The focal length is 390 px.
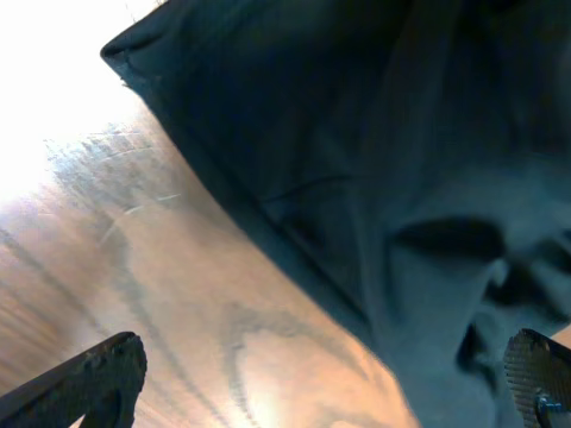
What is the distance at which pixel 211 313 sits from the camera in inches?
6.97

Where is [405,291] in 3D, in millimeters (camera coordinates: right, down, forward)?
(60, 39, 189)

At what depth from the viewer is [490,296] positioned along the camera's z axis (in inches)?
8.03

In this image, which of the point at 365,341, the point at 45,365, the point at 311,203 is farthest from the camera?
the point at 365,341

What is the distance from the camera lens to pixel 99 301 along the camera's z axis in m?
0.163

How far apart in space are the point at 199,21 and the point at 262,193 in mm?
61

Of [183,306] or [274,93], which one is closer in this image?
[274,93]

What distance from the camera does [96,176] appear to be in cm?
13.5

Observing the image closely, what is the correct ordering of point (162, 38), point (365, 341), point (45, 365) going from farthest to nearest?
point (365, 341) > point (45, 365) > point (162, 38)

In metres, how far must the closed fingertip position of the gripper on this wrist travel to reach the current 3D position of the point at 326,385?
0.148

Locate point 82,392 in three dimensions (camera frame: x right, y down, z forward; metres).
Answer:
(-0.038, 0.034, 0.077)

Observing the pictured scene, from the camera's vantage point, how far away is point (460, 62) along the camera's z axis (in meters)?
0.134

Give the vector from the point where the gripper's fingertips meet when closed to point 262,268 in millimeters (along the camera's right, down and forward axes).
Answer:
(-19, -11, 74)

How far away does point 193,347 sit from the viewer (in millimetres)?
187

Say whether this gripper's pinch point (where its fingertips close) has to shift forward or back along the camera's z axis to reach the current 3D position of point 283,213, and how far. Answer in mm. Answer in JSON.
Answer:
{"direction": "forward", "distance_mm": 61}

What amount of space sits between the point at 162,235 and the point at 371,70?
9.7cm

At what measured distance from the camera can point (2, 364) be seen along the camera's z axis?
0.171m

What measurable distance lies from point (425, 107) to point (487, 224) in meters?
0.072

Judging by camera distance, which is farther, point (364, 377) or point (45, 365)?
point (364, 377)

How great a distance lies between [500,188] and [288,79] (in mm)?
109

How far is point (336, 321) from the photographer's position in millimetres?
195

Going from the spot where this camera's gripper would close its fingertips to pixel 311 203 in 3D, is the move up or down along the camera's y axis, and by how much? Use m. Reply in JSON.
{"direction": "up", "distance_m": 0.038}

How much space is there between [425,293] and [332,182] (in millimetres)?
84

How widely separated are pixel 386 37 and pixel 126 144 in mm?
92

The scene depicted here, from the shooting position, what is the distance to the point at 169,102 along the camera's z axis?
12.6 cm

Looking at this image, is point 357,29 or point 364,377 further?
point 364,377

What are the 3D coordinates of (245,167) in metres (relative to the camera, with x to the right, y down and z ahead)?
(-0.014, -0.017, 0.142)
